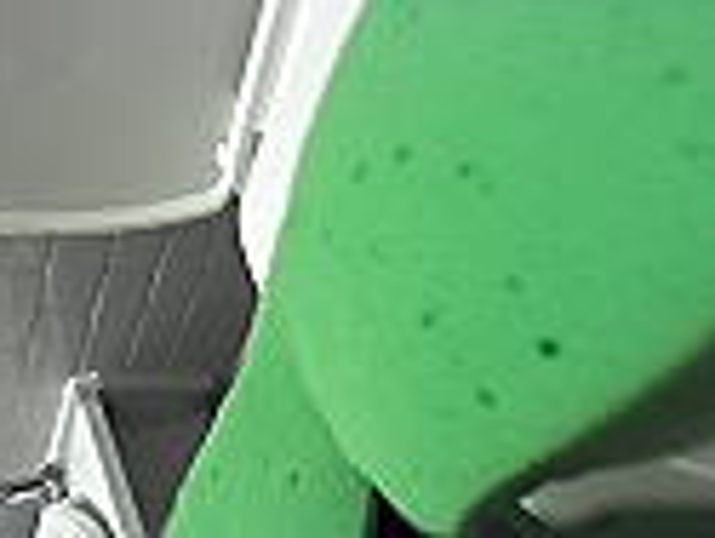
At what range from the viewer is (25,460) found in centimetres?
90.9

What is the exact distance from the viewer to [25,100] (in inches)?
13.39

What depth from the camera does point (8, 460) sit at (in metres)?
0.887

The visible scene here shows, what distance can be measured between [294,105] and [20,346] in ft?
2.178

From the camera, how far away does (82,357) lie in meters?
0.836

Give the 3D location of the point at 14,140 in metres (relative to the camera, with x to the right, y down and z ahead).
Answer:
(-0.244, -0.092, 0.346)

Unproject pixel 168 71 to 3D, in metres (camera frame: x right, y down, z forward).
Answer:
(-0.140, -0.146, 0.366)

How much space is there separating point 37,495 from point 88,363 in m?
0.245

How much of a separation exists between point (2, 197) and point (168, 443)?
77.1cm

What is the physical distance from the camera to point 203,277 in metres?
0.870

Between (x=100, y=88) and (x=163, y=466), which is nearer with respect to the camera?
(x=100, y=88)

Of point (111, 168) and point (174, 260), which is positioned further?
point (174, 260)

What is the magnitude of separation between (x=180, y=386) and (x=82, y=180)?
69.6 cm

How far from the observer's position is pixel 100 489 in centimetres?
74.6

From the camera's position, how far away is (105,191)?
38.1cm

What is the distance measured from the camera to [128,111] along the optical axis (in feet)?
1.207

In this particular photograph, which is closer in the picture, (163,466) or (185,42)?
(185,42)

